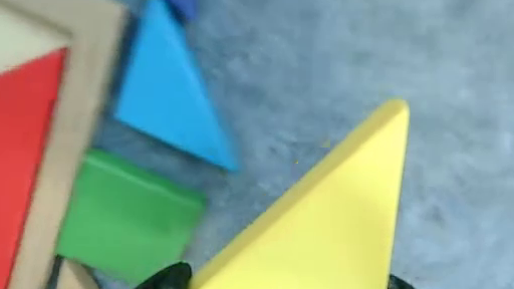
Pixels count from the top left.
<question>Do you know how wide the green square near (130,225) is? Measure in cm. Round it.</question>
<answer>4 centimeters, roughly.</answer>
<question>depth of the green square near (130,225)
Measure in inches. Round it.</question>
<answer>The green square near (130,225) sits about 5 inches away.</answer>
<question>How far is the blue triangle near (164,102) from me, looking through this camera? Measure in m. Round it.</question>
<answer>Around 0.12 meters.</answer>
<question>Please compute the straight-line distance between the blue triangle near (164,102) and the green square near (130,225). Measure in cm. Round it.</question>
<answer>~4 centimeters</answer>
